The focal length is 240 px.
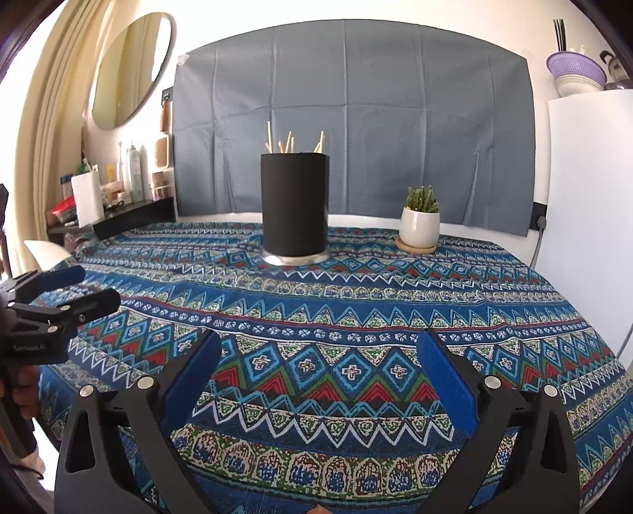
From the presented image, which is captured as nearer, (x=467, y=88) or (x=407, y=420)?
(x=407, y=420)

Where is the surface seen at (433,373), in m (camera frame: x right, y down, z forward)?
(0.050, 0.047, 0.088)

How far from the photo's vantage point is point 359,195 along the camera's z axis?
0.62 meters

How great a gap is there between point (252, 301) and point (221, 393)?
131mm

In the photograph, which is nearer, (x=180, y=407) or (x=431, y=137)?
(x=180, y=407)

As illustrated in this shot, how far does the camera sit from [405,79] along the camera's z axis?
474 mm

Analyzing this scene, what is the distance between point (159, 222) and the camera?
0.69m

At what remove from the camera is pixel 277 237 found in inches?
14.10

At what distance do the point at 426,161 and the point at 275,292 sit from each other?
0.52 metres

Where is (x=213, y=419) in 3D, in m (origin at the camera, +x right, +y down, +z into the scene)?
(-0.066, 0.101, 0.124)

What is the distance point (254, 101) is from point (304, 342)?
0.66 m

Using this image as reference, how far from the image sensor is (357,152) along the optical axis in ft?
1.90

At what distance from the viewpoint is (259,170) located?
0.65 meters

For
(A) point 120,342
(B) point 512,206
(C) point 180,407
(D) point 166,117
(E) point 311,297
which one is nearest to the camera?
(C) point 180,407

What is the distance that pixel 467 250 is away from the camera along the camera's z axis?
442 mm

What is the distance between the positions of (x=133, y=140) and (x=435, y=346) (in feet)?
3.60

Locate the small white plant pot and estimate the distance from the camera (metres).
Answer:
(419, 227), 0.401 metres

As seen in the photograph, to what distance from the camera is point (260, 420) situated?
130 millimetres
